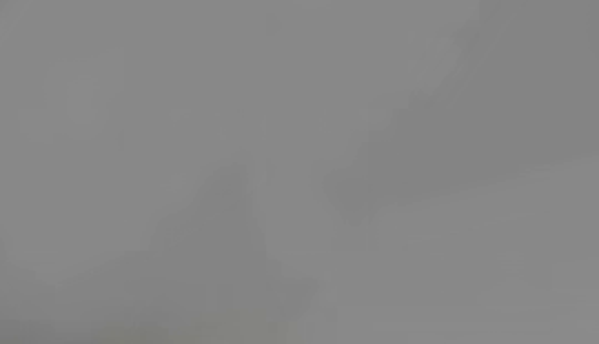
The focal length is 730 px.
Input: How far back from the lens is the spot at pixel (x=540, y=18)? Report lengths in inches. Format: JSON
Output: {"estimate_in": 27.3}
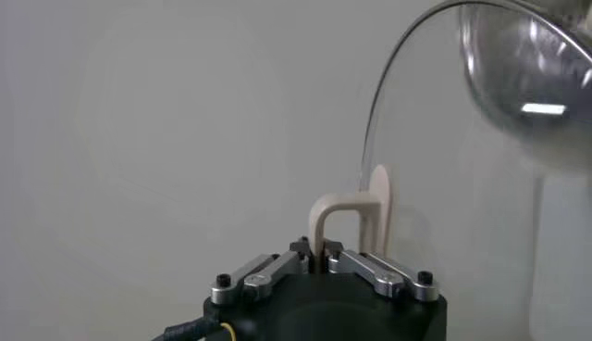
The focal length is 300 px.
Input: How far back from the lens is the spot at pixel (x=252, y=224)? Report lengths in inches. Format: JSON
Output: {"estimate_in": 25.5}
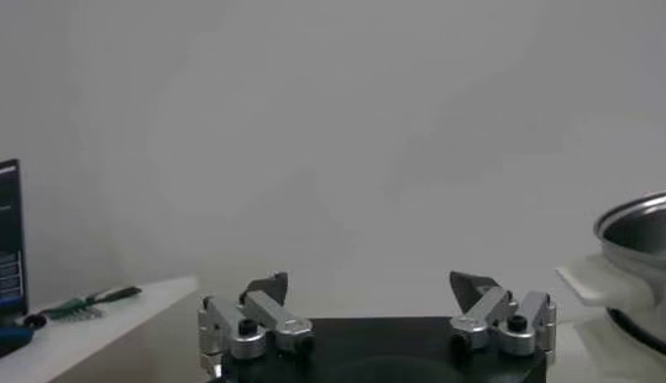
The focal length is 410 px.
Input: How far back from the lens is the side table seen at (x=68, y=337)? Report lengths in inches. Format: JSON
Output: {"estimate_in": 19.0}
